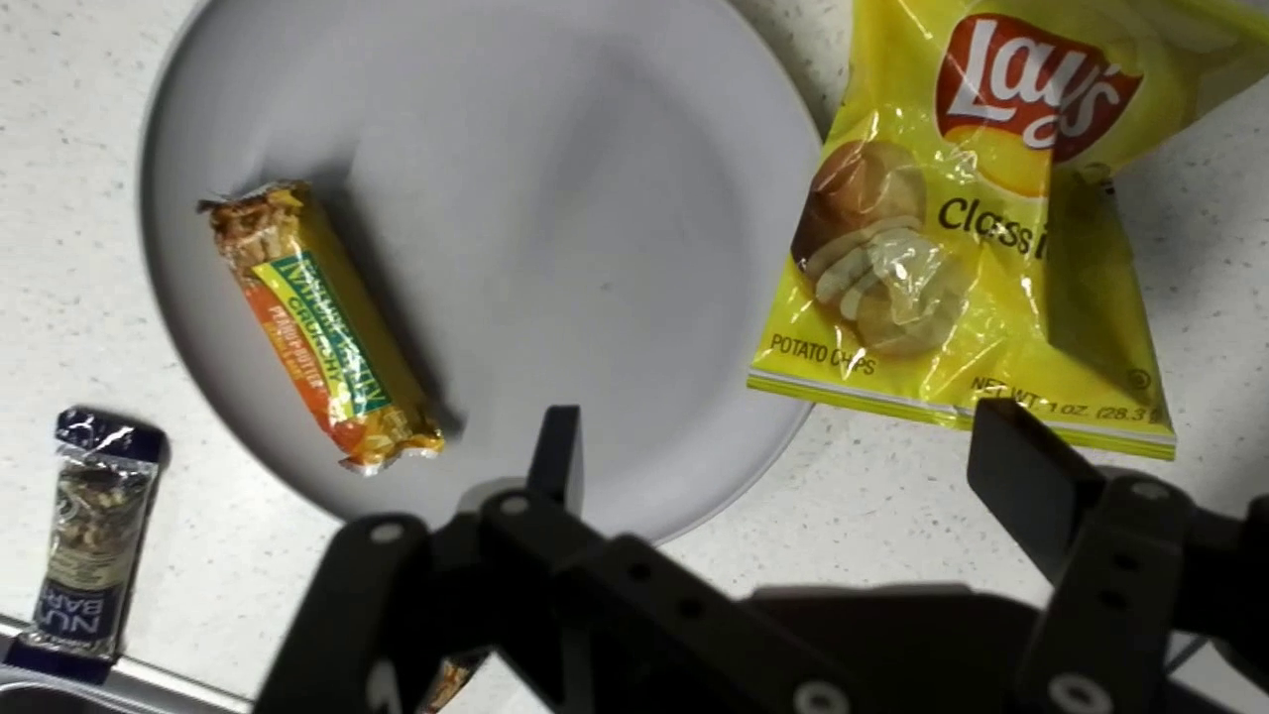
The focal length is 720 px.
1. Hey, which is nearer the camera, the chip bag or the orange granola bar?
the chip bag
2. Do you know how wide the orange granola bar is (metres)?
0.042 m
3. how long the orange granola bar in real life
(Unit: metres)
0.117 m
